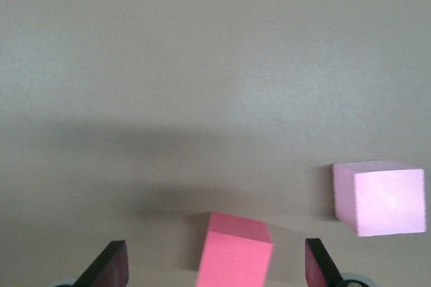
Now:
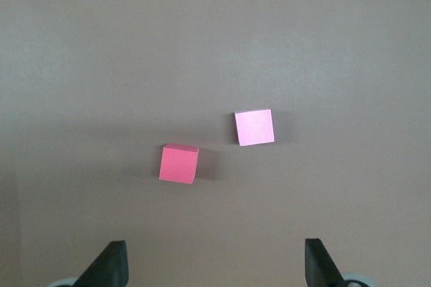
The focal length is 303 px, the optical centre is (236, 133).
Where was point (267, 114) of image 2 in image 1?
[415, 178]
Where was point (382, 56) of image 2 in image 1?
out of view
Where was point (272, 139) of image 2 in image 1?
[421, 228]
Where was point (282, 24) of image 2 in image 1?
[428, 14]
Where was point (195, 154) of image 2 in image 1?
[270, 247]
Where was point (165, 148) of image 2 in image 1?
[212, 233]
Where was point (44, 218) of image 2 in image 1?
out of view
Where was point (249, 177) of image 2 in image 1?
hidden
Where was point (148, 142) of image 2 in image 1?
[176, 208]
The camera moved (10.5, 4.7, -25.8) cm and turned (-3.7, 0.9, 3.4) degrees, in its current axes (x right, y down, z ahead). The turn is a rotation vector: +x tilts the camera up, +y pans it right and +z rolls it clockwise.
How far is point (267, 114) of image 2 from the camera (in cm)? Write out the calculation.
In image 1: (415, 178)
Lens distortion: small
Corrected for the turn = (415, 178) rotated by (3.7, -0.9, -3.4) degrees = (409, 148)
Parallax in x = 409 - 267 = 142 px
Pixels from centre = 409 - 236 = 173 px
Depth = (focal length × move right - pixels from centre × move ahead) / parallax = (303 × 10.5 - 173 × (-25.8)) / 142 = (3181.5 - (-4463.4)) / 142 = 7644.9 / 142 = 53.8 cm
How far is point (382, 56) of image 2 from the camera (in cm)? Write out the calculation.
In image 1: out of view, so can't triangulate
Estimated depth ≈ 58.3 cm
